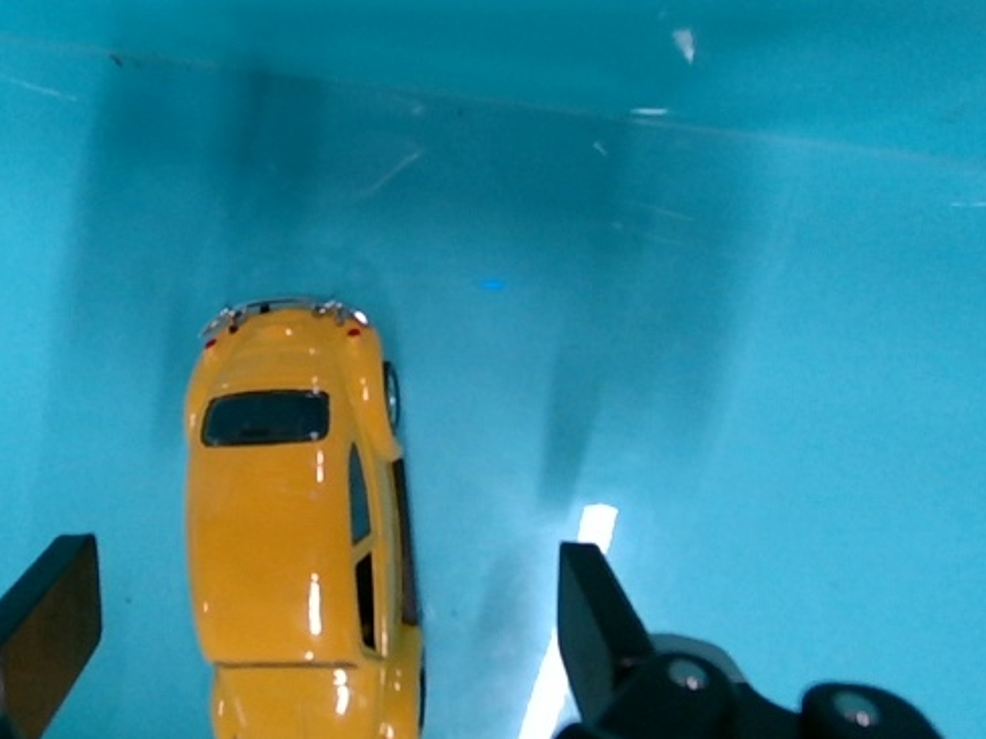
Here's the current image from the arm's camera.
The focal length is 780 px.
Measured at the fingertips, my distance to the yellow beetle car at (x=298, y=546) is 2 cm.
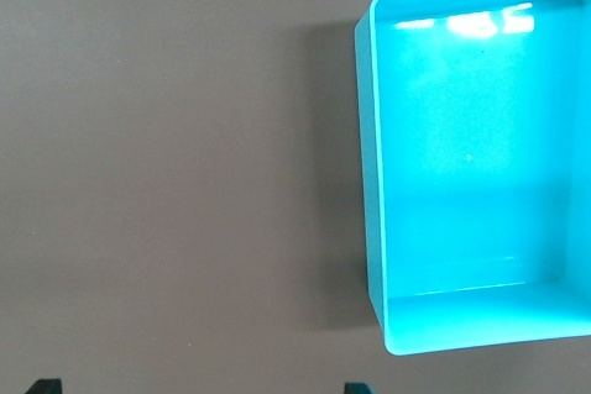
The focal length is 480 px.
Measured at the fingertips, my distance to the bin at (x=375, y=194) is 32 cm.
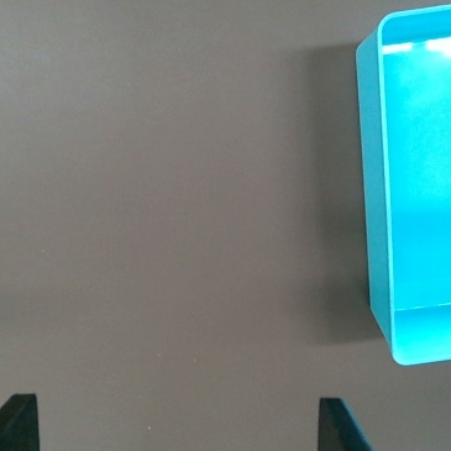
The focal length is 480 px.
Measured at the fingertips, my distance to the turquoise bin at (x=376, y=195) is 36 cm.
